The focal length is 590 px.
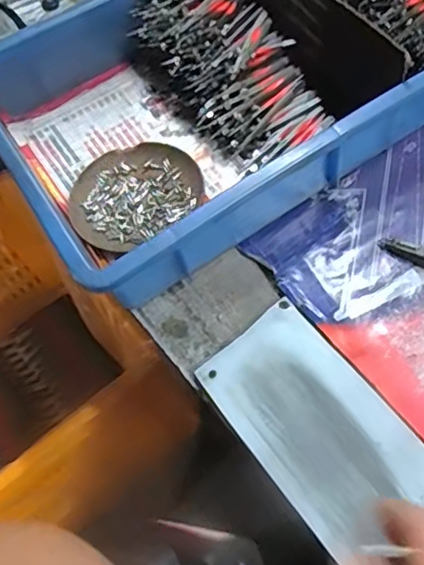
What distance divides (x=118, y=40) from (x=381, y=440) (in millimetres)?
459

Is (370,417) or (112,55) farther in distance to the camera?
(112,55)

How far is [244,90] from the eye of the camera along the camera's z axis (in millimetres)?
532

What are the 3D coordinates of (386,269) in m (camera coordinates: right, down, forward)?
(0.144, -0.011, 0.466)

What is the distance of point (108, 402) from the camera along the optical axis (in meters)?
0.618

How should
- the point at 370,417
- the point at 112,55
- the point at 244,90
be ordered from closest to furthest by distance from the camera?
1. the point at 370,417
2. the point at 244,90
3. the point at 112,55

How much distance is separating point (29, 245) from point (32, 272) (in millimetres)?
44

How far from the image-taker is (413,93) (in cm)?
45.8

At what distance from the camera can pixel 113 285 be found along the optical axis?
1.345ft

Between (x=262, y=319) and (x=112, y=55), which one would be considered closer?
(x=262, y=319)

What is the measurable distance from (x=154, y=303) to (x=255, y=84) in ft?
0.732

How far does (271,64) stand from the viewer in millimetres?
548

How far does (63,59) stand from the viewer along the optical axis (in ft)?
1.931

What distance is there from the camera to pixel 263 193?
0.445 meters

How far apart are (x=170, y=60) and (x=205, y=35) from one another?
0.140 ft

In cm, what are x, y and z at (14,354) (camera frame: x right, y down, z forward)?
(-29.6, 10.9, 94.2)

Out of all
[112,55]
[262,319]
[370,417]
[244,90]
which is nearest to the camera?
[370,417]

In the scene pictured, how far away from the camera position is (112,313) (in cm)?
68.2

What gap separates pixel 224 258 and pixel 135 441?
34.3 centimetres

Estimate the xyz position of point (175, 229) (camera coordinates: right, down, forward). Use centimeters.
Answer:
(-2.4, -3.8, 41.9)

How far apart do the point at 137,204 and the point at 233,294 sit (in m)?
0.123

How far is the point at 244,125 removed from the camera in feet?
1.733

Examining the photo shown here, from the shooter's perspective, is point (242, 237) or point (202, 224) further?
point (242, 237)
